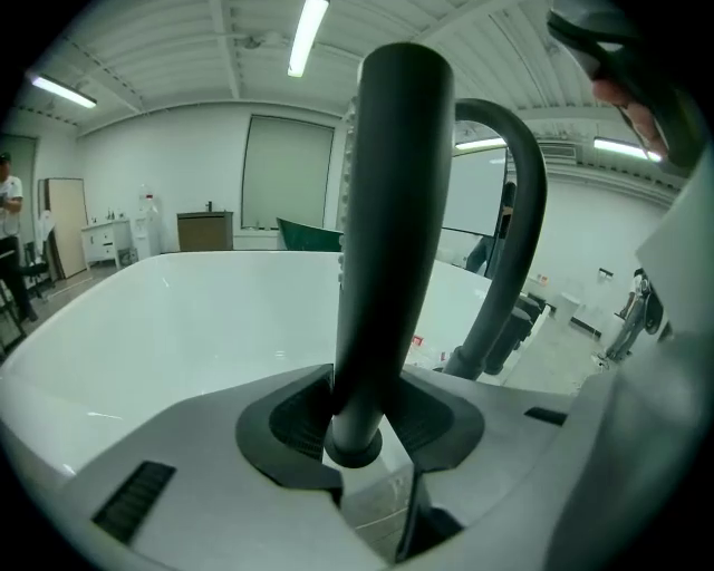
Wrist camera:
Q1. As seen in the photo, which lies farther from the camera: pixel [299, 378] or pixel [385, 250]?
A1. pixel [299, 378]

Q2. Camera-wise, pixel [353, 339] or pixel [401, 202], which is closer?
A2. pixel [401, 202]

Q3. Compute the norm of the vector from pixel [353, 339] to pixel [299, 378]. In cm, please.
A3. 3.9

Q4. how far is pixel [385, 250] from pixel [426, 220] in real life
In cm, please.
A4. 1.8

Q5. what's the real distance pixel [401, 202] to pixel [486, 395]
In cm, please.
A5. 8.9

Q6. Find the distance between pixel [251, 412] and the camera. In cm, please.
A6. 5.1

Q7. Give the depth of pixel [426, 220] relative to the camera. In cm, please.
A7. 5.3

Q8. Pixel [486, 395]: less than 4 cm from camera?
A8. Nope.

